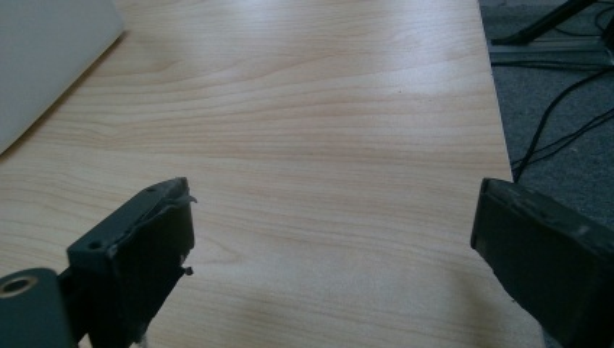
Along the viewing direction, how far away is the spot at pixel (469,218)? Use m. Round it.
0.12
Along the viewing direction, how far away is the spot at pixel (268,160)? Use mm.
151
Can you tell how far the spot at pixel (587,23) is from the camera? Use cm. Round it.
110
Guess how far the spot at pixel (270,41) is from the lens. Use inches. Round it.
9
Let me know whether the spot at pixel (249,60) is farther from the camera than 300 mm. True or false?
False
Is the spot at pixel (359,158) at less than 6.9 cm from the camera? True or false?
False
